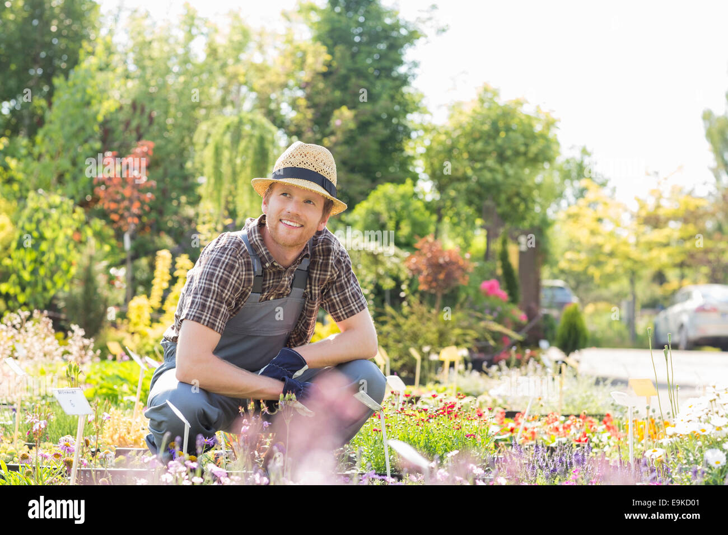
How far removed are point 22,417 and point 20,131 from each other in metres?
12.8

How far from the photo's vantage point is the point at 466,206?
14.5 metres

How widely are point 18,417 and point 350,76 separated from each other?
13841mm

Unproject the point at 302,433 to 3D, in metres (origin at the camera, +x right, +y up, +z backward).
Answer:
(-0.24, -0.65, -2.62)

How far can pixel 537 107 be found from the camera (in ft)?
47.0

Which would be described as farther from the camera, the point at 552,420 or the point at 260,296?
the point at 552,420

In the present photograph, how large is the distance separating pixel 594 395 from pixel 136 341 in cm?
399

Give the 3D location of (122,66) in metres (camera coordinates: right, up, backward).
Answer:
(-5.28, 4.39, -14.73)

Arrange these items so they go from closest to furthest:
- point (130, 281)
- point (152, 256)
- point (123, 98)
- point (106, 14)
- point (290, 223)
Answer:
point (290, 223) → point (130, 281) → point (152, 256) → point (123, 98) → point (106, 14)

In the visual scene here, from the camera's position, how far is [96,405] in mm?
2523

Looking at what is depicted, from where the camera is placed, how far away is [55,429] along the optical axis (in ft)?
11.0

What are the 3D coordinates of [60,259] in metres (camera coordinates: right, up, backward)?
(-3.39, 0.09, -7.52)

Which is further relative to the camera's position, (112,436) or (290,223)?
(112,436)

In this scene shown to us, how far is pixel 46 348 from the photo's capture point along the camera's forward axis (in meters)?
4.52

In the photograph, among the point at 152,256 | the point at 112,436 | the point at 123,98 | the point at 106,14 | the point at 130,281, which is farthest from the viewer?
the point at 106,14

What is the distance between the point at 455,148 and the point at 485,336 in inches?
302

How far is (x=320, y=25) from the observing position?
1636 cm

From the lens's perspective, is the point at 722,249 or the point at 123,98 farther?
the point at 722,249

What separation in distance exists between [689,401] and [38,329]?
5.06 metres

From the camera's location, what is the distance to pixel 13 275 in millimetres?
7305

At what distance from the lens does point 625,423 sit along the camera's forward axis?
3.61m

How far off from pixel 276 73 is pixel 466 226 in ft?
18.0
